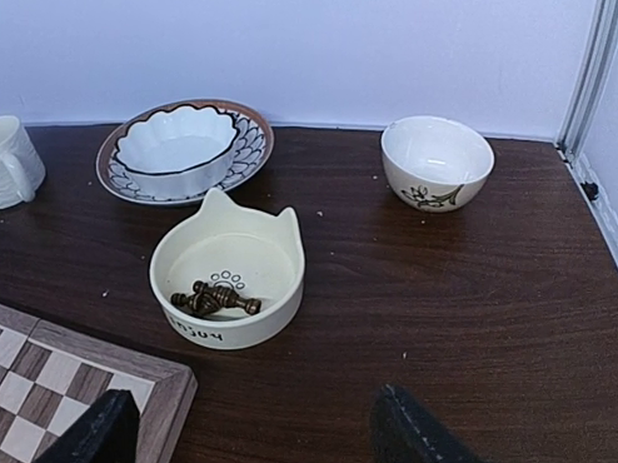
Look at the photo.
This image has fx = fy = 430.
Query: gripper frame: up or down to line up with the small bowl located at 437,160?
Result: Down.
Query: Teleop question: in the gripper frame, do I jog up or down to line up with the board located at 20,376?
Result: Down.
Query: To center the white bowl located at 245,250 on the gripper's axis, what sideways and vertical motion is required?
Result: Left by 0.4 cm / down by 12.1 cm.
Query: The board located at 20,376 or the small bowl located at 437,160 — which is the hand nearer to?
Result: The board.
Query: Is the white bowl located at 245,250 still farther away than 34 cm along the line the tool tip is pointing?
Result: No.
